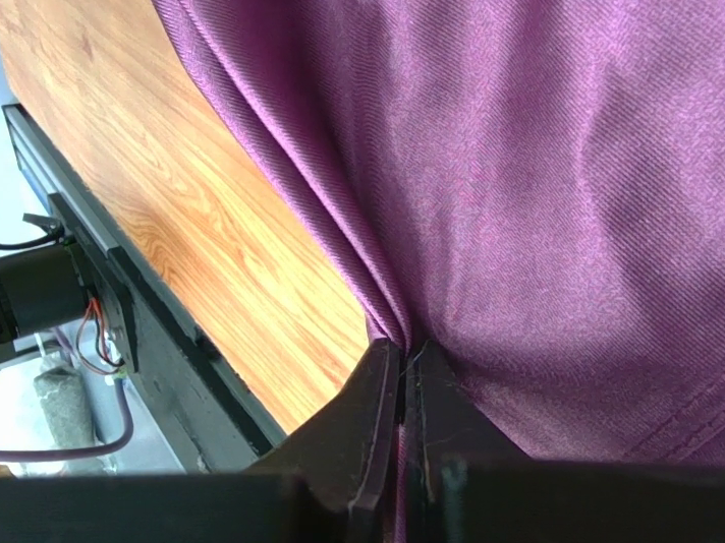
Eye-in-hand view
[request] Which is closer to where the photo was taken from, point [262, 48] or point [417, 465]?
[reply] point [417, 465]
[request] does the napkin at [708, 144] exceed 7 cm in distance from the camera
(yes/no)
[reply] yes
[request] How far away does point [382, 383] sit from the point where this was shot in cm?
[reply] 11.2 cm
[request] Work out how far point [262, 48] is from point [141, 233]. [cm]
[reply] 28.1 cm
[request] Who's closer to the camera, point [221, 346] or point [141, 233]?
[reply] point [221, 346]
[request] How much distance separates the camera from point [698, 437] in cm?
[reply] 10.0 cm
